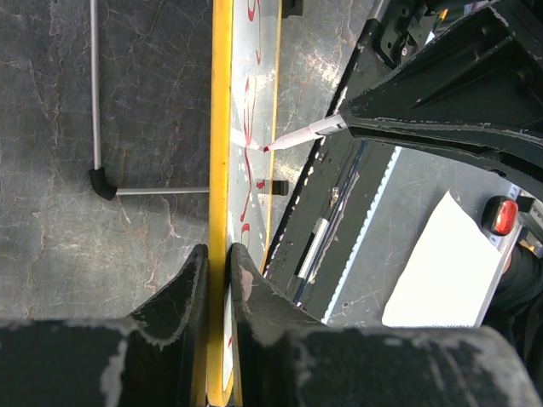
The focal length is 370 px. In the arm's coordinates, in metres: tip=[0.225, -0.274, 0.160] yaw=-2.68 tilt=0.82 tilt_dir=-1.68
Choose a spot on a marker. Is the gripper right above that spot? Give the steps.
Marker: pixel (322, 128)
Going straight down, the gripper lands at: (119, 192)
Gap right in the picture ≈ 0.092 m
Gap up in the picture ≈ 0.047 m
Picture right, in the arm's axes = (cos(yaw), sin(yaw)) = (cos(-2.68), sin(-2.68)) = (-0.895, -0.445)
Picture up, in the arm's axes = (-sin(yaw), cos(yaw)) = (0.445, -0.895)
Move = gap right × picture right + gap up × picture up = 0.092 × (-0.895, -0.445) + 0.047 × (0.445, -0.895) = (-0.061, -0.083) m
Goal = tip + move = (0.225, -0.274) + (-0.061, -0.083) = (0.164, -0.357) m
Length of the move = √((-0.061)² + (-0.083)²) = 0.103 m
Lined up (within 0.02 m)? 0.103 ≥ 0.02, so no
